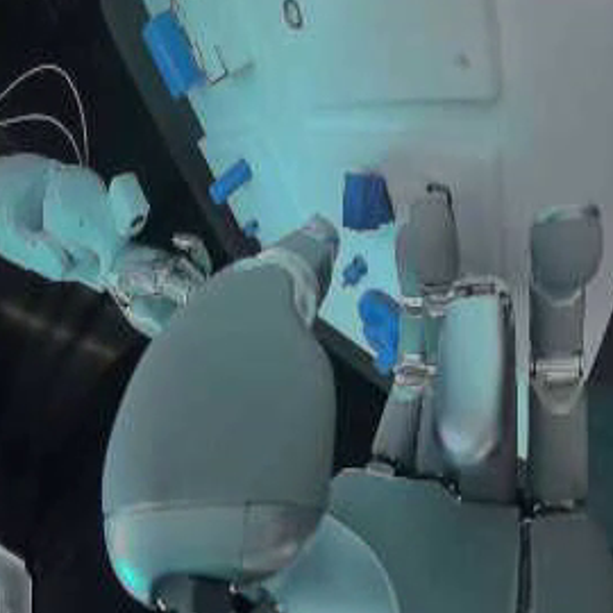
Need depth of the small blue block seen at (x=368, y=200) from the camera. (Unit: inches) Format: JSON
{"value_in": 5.8}
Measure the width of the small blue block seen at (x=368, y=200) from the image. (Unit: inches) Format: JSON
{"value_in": 1.0}
